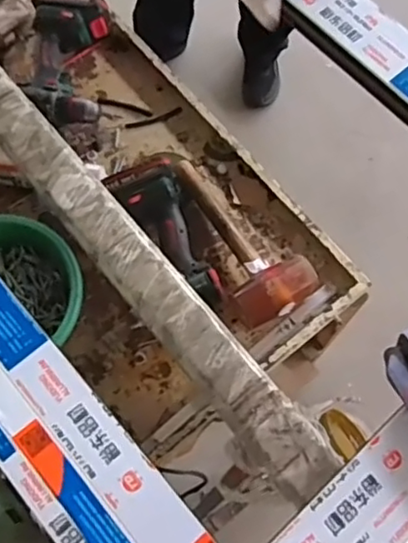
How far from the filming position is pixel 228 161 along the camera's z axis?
99.8 cm

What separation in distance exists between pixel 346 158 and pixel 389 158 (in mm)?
115

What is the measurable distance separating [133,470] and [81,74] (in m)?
0.755

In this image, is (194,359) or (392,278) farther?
(392,278)

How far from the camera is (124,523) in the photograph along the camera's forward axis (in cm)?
53.7

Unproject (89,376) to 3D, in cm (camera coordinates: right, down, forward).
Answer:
(-15.8, 14.7, 88.9)

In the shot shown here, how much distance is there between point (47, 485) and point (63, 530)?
39 mm

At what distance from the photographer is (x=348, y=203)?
1.678 meters

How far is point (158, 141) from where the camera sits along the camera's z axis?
3.349 feet

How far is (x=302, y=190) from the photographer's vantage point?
1.723m

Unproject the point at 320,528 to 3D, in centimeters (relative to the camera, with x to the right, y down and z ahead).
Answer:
(10.1, 22.0, 53.4)

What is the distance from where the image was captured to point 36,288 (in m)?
0.893

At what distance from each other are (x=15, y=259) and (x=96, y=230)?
26.1 centimetres

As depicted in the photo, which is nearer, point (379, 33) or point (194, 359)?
point (194, 359)

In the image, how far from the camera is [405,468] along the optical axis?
549mm

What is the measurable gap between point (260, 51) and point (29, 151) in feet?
3.734

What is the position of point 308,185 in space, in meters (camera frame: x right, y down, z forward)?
(0.294, -0.243, 1.717)

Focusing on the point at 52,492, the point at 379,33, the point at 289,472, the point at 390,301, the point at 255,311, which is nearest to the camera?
the point at 52,492

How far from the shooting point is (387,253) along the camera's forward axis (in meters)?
1.625

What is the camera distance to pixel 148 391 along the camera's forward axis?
34.62 inches

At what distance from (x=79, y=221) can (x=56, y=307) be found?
0.712 feet

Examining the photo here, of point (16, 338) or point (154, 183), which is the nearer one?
point (16, 338)

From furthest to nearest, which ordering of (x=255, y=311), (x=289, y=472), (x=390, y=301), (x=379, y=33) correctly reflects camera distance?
(x=390, y=301) > (x=255, y=311) > (x=379, y=33) > (x=289, y=472)
